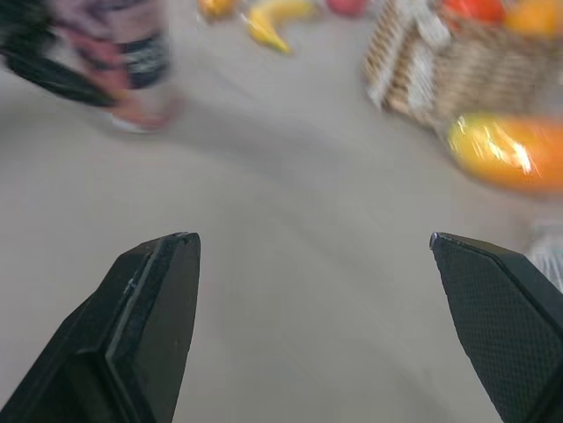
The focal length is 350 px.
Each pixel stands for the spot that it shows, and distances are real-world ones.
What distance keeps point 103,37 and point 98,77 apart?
0.104ft

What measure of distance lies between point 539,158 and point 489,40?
0.368 feet

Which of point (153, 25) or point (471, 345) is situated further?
point (153, 25)

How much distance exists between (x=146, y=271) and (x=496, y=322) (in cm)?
7.3

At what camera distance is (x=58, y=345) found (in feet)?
0.185

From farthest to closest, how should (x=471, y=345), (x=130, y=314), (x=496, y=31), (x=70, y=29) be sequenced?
1. (x=496, y=31)
2. (x=70, y=29)
3. (x=471, y=345)
4. (x=130, y=314)

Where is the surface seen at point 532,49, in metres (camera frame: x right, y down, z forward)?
(0.217, -0.141, 0.292)

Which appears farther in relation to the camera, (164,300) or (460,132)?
(460,132)

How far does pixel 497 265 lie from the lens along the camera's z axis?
7.2 cm

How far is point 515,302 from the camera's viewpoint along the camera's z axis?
66 millimetres

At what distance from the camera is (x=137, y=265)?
0.070 metres

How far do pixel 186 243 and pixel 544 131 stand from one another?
290mm

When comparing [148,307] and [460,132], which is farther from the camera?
[460,132]

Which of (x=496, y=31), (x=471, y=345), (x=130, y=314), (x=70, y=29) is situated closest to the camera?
(x=130, y=314)

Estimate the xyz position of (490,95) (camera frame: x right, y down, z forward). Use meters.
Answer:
(0.197, -0.110, 0.319)

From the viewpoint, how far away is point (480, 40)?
0.959 ft

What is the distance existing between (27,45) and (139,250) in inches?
9.45

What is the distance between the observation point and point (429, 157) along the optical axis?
315 millimetres

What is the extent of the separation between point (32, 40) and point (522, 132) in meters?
0.358

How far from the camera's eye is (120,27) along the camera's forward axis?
22.5 centimetres

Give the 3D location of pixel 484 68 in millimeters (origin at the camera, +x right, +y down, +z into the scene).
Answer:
(183, -130, 305)

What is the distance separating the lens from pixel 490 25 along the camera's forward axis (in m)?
0.285

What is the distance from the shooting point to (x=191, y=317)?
0.290ft
